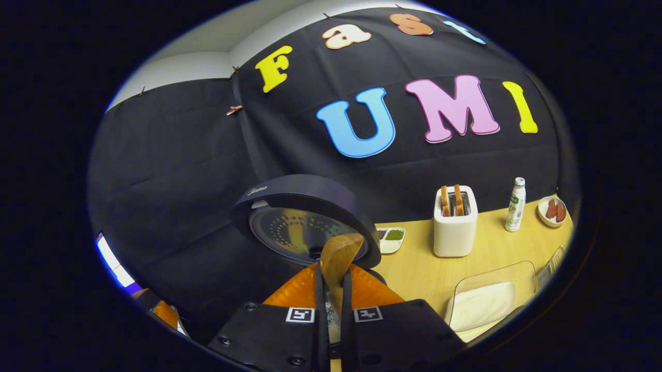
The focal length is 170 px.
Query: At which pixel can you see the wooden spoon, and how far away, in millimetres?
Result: x=339, y=258, 108 millimetres
